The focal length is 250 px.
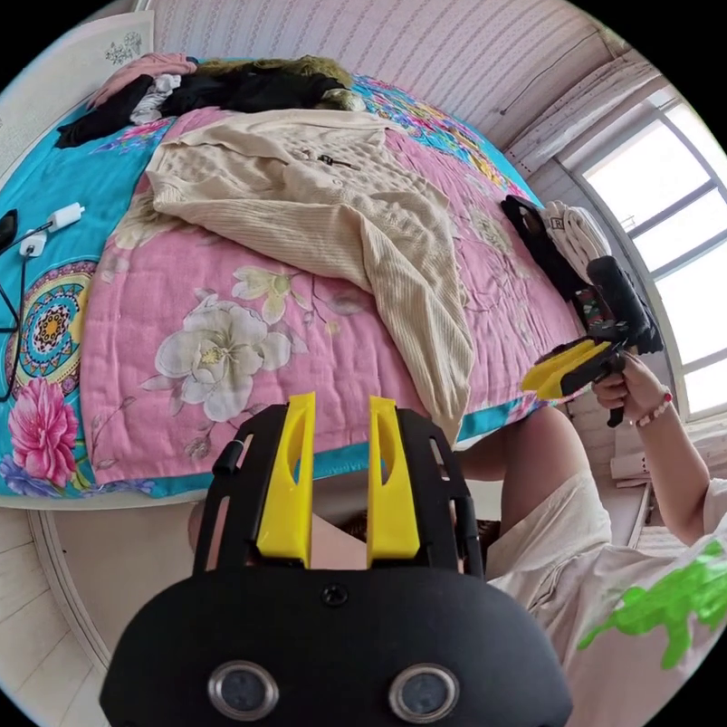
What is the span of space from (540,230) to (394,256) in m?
0.707

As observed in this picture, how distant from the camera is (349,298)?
31.1cm

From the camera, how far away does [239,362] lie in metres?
0.227

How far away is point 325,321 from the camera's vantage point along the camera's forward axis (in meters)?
0.286

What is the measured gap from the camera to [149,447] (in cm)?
17.3

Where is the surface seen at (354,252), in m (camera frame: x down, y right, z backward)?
(-0.146, -0.010, -0.318)

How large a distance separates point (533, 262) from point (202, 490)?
0.982 meters

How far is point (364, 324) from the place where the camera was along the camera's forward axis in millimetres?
309

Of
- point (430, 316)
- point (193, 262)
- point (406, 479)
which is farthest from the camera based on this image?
point (430, 316)

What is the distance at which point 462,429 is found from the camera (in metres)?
0.399

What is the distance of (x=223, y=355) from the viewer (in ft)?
0.726

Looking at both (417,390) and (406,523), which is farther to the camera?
(417,390)

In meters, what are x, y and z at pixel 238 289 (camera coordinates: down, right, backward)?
(-0.081, -0.129, -0.243)

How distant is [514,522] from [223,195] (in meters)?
0.706

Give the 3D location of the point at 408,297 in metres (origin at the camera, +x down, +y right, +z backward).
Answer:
(-0.089, 0.061, -0.334)

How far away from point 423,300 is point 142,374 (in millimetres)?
340

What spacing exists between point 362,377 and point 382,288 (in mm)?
120

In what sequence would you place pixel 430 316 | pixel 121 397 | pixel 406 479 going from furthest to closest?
1. pixel 430 316
2. pixel 121 397
3. pixel 406 479

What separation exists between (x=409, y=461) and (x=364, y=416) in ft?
0.641

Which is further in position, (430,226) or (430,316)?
(430,226)

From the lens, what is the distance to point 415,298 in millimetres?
337

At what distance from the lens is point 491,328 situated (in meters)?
0.426

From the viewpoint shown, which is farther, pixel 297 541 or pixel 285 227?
pixel 285 227
